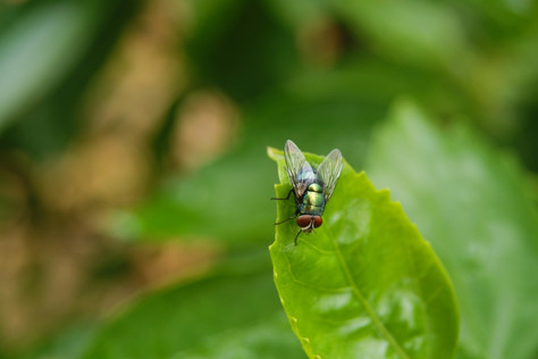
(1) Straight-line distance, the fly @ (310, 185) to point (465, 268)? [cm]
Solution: 3.1 cm
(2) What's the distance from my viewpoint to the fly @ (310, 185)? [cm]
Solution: 10.1 cm
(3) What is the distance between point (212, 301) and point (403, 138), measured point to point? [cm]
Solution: 3.4 cm
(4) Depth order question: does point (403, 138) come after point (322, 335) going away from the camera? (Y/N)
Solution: Y
